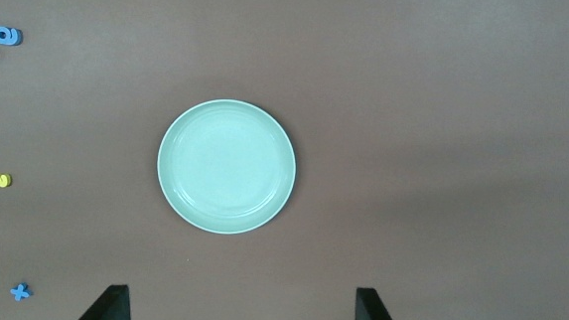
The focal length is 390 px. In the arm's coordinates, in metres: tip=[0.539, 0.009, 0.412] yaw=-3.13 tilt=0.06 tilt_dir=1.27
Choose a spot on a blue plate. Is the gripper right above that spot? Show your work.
Blue plate: at (225, 164)
Spot straight below the gripper: (266, 150)
Gap right in the image ≈ -0.061 m
Gap up in the image ≈ -0.021 m
Image right, in the arm's axes = (cos(yaw), sin(yaw)) = (cos(-3.13), sin(-3.13)) = (-1.000, -0.012)
Image up, in the arm's axes = (-sin(yaw), cos(yaw)) = (0.012, -1.000)
Move = gap right × image right + gap up × image up = -0.061 × (-1.000, -0.012) + (-0.021) × (0.012, -1.000) = (0.061, 0.022) m
Target = tip + move = (0.539, 0.009) + (0.061, 0.022) = (0.600, 0.031) m
Distance to move = √(0.061² + 0.022²) = 0.065 m
Lined up (within 0.02 m)? 0.065 ≥ 0.02, so no
